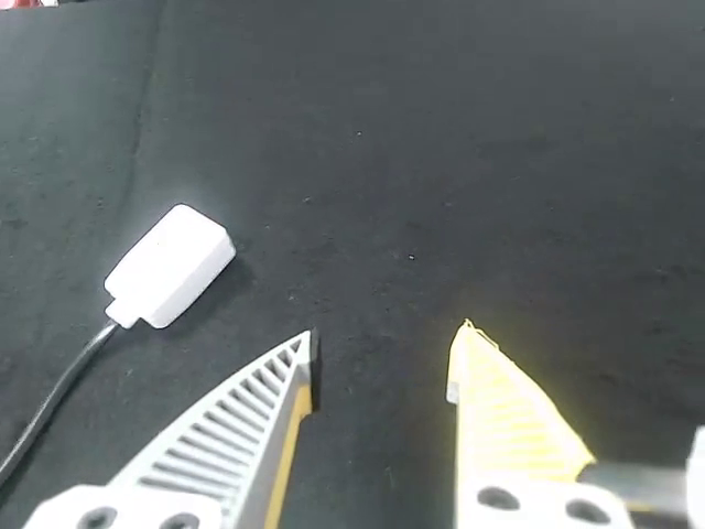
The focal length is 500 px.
What is the real-world size of the white plastic connector block at pixel <182, 254> at its longest in centimetres? Return JSON.
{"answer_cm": 5.9}
Confirm or deny: the white plastic connector block at pixel <182, 254> is wider than 5 cm. Return JSON.
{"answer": false}
If I'm looking through this camera, how far away is the white plastic connector block at pixel <182, 254> in centimetres? Return JSON.
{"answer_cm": 22.0}
